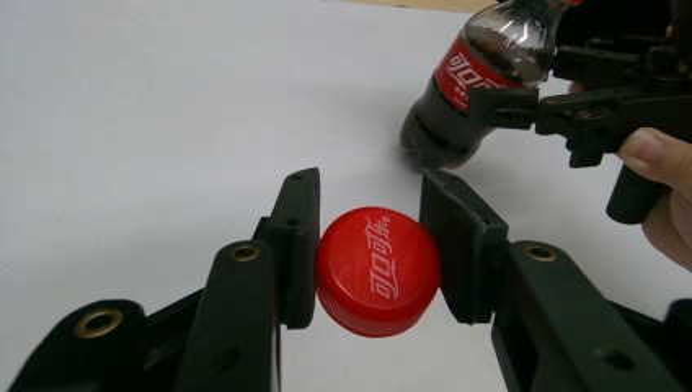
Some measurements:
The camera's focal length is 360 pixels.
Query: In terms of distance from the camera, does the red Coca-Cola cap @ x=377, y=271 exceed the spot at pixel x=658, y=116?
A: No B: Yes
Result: A
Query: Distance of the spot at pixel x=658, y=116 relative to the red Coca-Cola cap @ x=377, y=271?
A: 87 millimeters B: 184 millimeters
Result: B
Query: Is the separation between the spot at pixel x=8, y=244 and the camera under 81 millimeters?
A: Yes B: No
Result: B
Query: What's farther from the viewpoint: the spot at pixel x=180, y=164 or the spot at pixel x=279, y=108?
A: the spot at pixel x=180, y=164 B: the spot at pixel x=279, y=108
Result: B
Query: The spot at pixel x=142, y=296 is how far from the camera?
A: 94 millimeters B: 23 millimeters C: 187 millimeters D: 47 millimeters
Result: C
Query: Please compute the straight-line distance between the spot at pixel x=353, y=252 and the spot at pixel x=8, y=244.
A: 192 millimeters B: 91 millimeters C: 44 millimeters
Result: A
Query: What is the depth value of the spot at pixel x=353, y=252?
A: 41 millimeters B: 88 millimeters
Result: B
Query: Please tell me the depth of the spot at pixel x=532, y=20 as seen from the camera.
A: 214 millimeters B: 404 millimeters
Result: A
